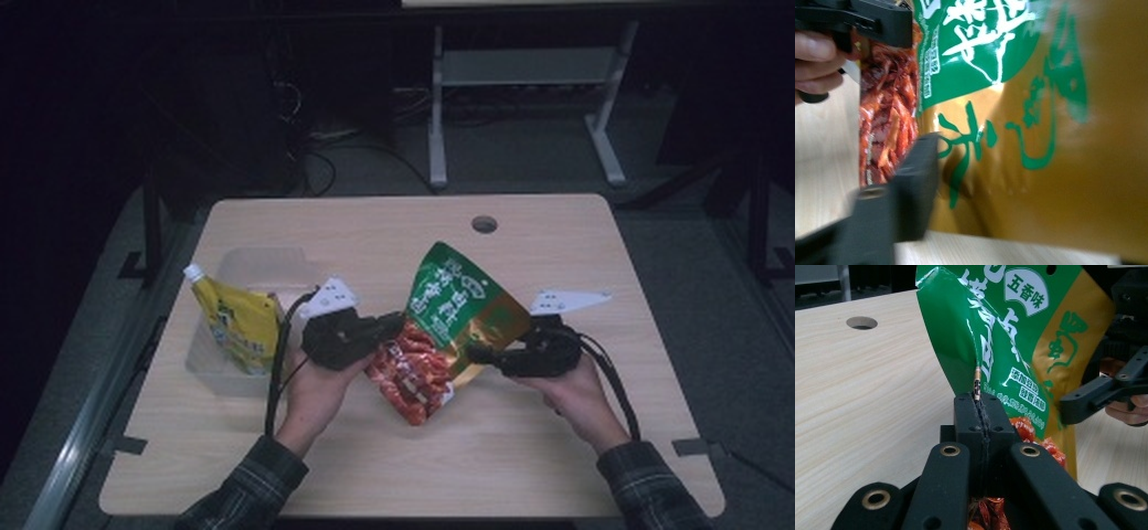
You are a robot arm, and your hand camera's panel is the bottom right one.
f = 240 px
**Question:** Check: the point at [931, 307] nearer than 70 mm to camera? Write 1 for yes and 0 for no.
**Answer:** 0

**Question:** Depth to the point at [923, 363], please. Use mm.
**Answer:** About 343 mm.

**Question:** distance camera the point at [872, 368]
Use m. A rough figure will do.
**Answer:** About 0.31 m.

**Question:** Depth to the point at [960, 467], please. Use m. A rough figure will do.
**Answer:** About 0.06 m.

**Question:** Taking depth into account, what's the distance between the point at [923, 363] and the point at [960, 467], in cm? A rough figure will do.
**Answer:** About 30 cm.

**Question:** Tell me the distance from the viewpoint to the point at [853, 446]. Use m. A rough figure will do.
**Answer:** About 0.22 m.

